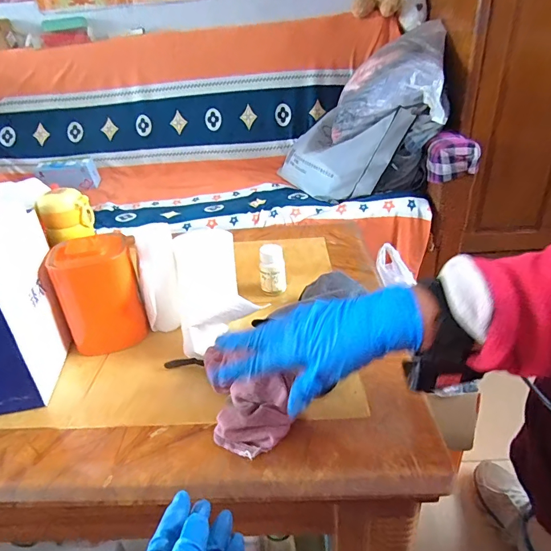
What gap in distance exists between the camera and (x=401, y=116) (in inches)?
47.24

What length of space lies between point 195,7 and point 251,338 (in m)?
1.682

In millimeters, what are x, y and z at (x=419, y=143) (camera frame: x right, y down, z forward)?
(451, -415, 1264)

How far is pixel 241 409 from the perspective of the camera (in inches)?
17.10

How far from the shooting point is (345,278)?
0.616m

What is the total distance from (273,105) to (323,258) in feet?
3.261

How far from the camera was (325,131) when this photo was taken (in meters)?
1.460

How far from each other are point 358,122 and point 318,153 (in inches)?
6.14

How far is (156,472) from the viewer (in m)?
0.417

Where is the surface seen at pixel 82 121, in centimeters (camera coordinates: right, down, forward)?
(-76.5, -61.2, 158.4)

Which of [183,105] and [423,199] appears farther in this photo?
[183,105]

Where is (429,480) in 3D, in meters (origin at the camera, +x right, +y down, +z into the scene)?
(0.149, 0.197, 0.395)

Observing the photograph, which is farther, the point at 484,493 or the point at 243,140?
the point at 243,140

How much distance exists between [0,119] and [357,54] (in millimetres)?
1448

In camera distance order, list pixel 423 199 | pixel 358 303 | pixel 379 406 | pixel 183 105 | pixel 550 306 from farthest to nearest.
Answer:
pixel 183 105
pixel 423 199
pixel 379 406
pixel 358 303
pixel 550 306

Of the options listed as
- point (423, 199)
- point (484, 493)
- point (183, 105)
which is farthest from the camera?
point (183, 105)

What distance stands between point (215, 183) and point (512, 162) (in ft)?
3.492

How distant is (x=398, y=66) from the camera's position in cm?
121.9

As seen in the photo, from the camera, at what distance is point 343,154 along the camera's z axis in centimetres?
128.8

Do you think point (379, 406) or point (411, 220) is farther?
point (411, 220)

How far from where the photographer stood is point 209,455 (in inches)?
16.78

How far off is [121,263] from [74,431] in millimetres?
213

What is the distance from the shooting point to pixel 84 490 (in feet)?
1.333
